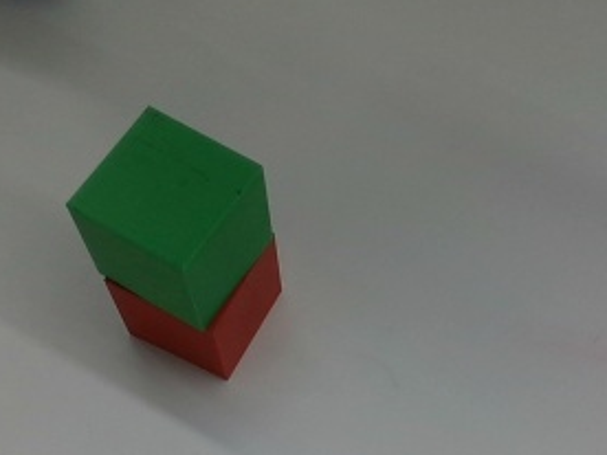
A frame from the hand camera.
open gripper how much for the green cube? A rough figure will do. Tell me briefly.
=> roughly 7 cm
